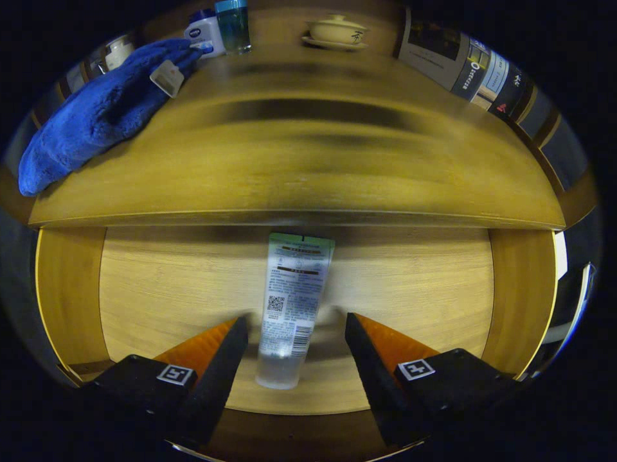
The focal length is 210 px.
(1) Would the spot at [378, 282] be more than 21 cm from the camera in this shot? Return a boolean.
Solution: False
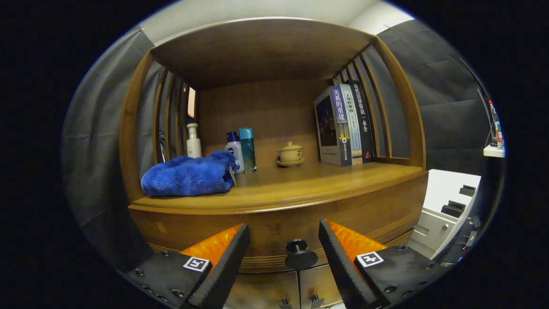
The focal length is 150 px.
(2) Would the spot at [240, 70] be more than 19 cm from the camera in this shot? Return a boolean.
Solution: True
